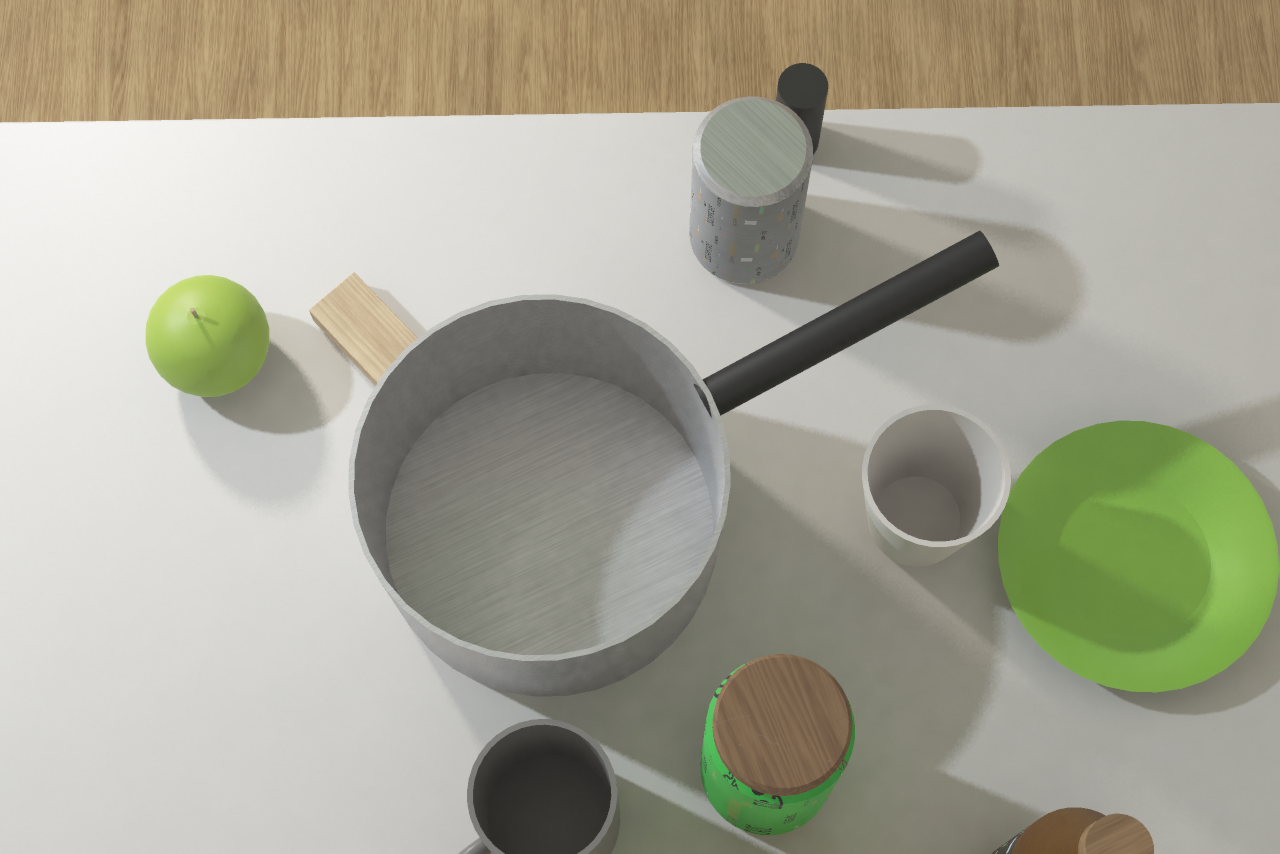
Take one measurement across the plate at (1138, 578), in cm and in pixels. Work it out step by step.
True span ≈ 15.6 cm
Edge pixels: (1138, 421), (1138, 691)
Apparent span = 691 − 421 = 270 px
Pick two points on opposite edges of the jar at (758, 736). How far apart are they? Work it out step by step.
True span ≈ 7.1 cm
Edge pixels: (708, 711), (839, 776)
Apparent span = √((839 − 708)² + (776 − 711)²) = 146 px
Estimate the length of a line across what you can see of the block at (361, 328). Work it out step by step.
True span ≈ 3.7 cm
Edge pixels: (341, 348), (386, 305)
Apparent span = √((386 − 341)² + (348 − 305)²) = 62 px
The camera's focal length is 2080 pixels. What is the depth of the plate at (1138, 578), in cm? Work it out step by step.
Depth = focal length × true span / apparent span = 2080 × 15.6 / 270 = 120.2 cm
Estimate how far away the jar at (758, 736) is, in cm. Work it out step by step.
Depth = focal length × true span / apparent span = 2080 × 7.1 / 146 = 101.2 cm
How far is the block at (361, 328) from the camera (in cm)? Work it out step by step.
Depth = focal length × true span / apparent span = 2080 × 3.7 / 62 = 124.1 cm
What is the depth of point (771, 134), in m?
1.14
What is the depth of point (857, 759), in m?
1.15
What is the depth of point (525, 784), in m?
1.15
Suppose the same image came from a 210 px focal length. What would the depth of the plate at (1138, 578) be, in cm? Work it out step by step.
Depth = focal length × true span / apparent span = 210 × 15.6 / 270 = 12.1 cm
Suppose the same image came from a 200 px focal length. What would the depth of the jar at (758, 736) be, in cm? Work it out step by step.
Depth = focal length × true span / apparent span = 200 × 7.1 / 146 = 9.7 cm
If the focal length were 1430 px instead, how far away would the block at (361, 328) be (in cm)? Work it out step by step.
Depth = focal length × true span / apparent span = 1430 × 3.7 / 62 = 85.3 cm
